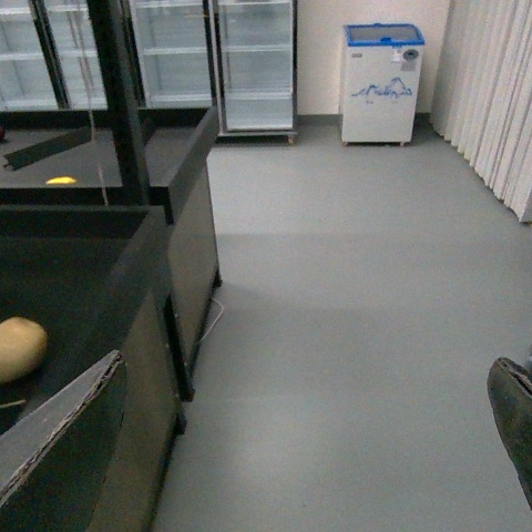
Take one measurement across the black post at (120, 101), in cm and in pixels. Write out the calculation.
True size ≈ 5.6 cm
Edges: (107, 104), (134, 99)
Size in the image = √((134 - 107)² + (104 - 99)²) = 27 px
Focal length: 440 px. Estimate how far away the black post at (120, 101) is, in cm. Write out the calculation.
Distance = focal length × true size / size in the image = 440 × 5.6 / 27 = 91.3 cm
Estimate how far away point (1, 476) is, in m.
0.064
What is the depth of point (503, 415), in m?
0.094
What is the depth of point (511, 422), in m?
0.091
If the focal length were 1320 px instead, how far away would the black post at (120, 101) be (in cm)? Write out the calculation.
Distance = focal length × true size / size in the image = 1320 × 5.6 / 27 = 273.8 cm
